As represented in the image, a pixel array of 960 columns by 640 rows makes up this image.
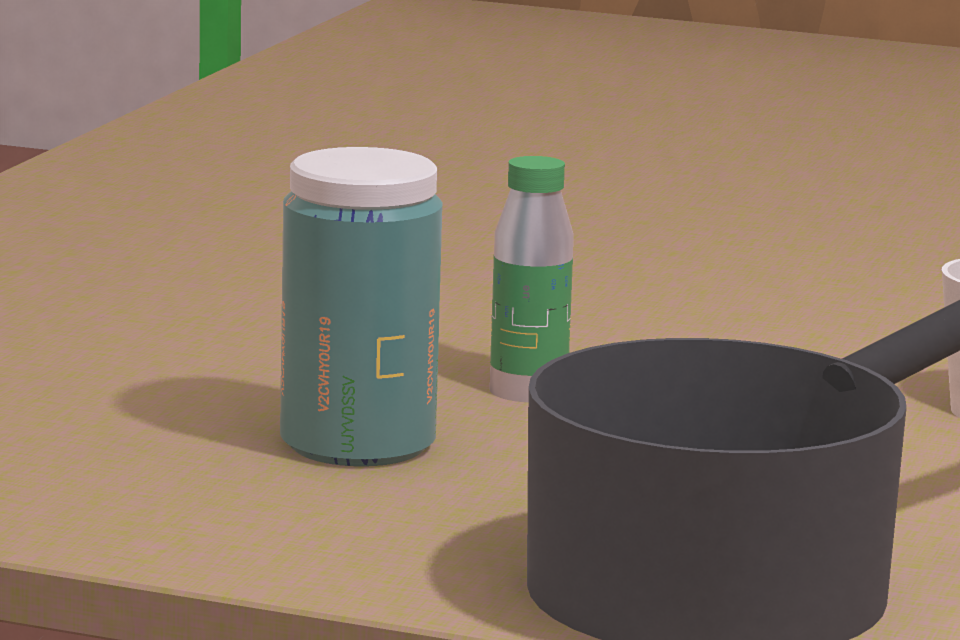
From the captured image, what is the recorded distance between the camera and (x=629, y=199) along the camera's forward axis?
2.210 metres

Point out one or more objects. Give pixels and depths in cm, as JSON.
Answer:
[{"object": "bottle", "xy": [530, 276], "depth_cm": 175.9}, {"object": "jar", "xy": [360, 306], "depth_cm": 163.9}]

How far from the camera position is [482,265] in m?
2.041

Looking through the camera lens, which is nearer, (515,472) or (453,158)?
(515,472)

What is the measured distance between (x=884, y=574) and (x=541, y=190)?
35.8 centimetres

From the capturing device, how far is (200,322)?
1905mm

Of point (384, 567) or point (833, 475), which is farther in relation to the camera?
point (384, 567)

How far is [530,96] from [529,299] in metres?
0.759

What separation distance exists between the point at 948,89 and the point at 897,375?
1.053m

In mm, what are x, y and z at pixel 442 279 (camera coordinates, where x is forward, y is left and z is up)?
(2008, 23, 25)

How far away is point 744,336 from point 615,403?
0.357 metres

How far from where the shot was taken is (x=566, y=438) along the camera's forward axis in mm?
1445

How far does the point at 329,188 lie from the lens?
1629mm

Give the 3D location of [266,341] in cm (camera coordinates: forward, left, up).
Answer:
(187.2, 12.1, -1.2)

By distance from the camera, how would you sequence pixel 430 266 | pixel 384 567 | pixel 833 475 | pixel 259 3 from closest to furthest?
pixel 833 475 → pixel 384 567 → pixel 430 266 → pixel 259 3

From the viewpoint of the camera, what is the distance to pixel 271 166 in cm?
226.8

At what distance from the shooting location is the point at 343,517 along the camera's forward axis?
1.596 meters

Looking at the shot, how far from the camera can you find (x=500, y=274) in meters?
1.768
